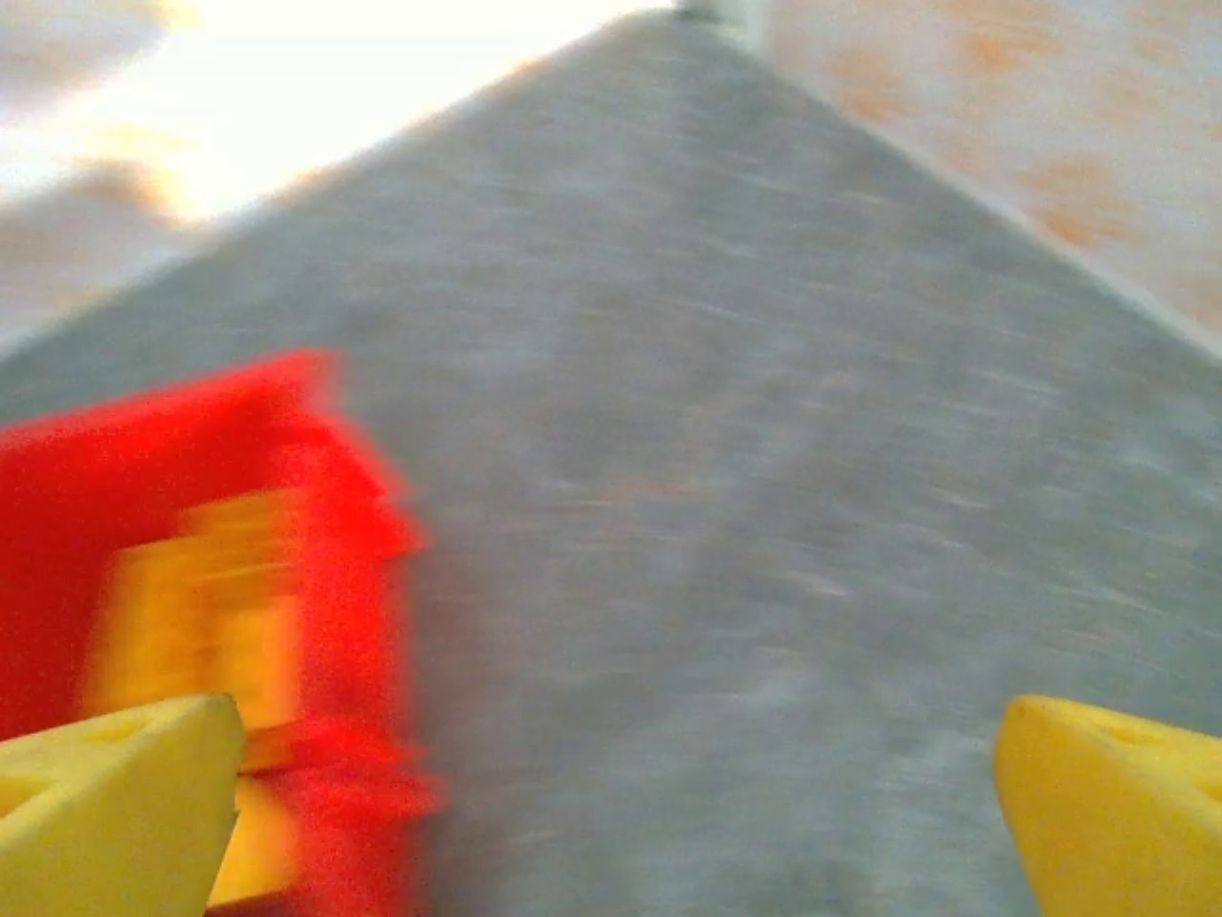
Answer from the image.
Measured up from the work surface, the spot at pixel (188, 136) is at 0.04 metres.
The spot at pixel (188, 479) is 0.04 metres above the work surface.
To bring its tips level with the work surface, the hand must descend 0.14 metres.
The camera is 0.24 metres above the work surface.
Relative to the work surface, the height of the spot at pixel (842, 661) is 0.00 metres.
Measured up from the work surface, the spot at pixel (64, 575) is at 0.04 metres.
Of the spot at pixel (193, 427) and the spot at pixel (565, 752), the spot at pixel (565, 752) is lower.
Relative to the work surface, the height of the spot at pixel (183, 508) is 0.03 metres.
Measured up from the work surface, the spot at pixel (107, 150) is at 0.05 metres.
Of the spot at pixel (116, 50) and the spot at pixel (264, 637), the spot at pixel (116, 50) is higher.
